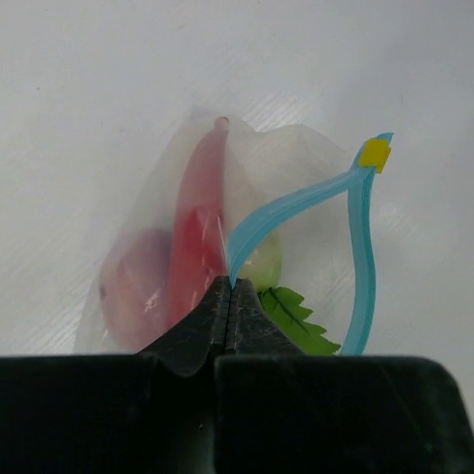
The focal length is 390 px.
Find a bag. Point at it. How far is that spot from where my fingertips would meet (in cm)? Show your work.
Where the fingertips would meet: at (233, 284), depth ≈ 14.9 cm
Bag: at (286, 249), depth ≈ 30.3 cm
Forward = object depth - fingertip depth = 30.3 - 14.9 = 15.4 cm
Right of the fingertips ≈ 3.6 cm
Down from the fingertips ≈ -1.1 cm
Straight-line distance = √(forward² + right² + down²) = √(15.4² + 3.6² + (-1.1)²) = 15.9 cm
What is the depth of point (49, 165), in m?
0.27
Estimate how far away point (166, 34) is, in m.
0.29
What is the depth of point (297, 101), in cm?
30.8
